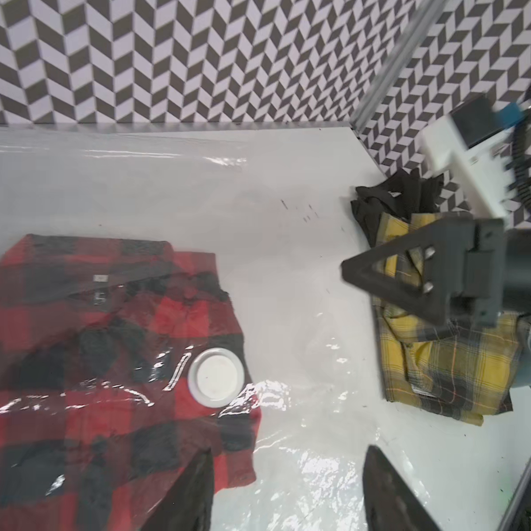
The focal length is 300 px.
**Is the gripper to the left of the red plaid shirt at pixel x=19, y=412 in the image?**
no

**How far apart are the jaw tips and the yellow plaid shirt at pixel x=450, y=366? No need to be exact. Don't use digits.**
seventeen inches

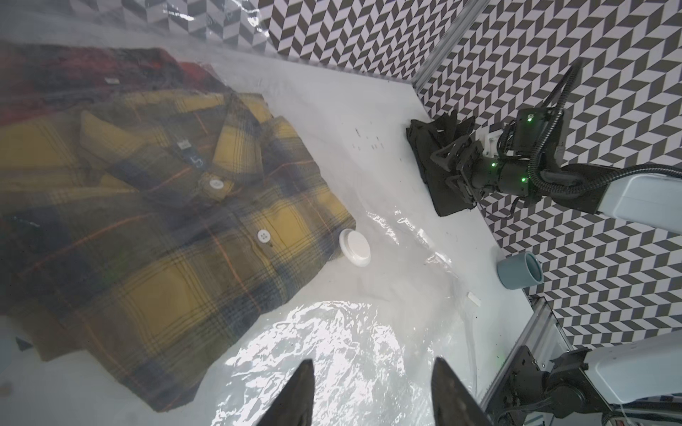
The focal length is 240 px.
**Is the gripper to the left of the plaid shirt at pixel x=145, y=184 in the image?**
no

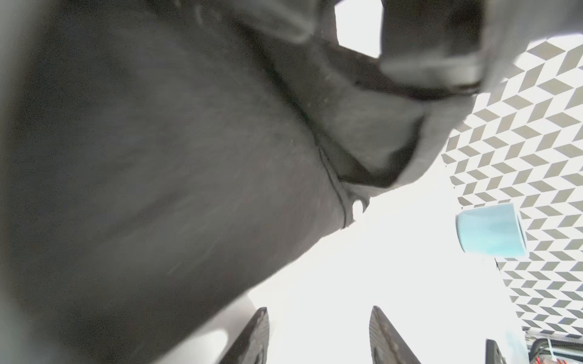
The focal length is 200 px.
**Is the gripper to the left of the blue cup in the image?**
yes

